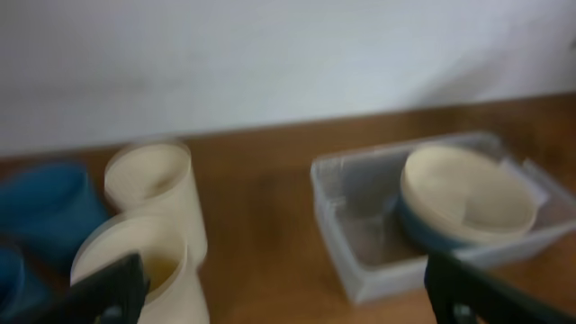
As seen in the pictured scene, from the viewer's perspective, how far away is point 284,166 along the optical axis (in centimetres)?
57.1

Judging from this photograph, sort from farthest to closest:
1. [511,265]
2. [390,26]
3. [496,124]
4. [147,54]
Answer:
1. [496,124]
2. [390,26]
3. [147,54]
4. [511,265]

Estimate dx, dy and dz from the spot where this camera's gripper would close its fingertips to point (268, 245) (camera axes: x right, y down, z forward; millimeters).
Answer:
(-30, 90, 345)

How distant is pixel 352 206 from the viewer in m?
0.494

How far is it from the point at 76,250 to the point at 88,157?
0.343 metres

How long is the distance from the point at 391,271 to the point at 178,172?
0.281 m

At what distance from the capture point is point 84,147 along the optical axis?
612 mm

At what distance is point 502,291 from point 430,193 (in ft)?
1.457

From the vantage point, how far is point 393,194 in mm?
514

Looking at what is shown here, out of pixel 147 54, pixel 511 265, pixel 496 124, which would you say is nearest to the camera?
pixel 511 265

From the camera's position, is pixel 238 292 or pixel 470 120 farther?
pixel 470 120

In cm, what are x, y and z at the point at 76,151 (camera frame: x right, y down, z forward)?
(-44.2, -2.3, 59.9)

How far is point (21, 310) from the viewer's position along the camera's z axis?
0.731 feet

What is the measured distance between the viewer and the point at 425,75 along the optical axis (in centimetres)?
67.9

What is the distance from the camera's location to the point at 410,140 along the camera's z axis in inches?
24.82

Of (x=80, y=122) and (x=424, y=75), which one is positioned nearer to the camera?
(x=80, y=122)

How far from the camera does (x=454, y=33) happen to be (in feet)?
2.029

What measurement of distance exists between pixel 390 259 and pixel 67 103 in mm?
638

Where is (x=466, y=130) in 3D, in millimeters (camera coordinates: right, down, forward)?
(403, -75, 659)

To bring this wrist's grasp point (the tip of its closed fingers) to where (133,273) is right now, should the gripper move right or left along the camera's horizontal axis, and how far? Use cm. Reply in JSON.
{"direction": "left", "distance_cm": 4.6}

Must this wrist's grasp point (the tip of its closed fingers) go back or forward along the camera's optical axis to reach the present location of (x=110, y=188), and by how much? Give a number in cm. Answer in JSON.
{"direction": "forward", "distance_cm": 20.6}

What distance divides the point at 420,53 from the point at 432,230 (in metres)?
0.429

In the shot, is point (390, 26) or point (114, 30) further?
point (390, 26)

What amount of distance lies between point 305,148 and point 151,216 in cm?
38.1

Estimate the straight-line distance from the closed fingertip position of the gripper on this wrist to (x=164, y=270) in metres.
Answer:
0.252

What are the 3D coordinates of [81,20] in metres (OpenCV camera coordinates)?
(-0.339, -0.232, 0.471)

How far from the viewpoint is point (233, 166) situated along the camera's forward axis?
568mm
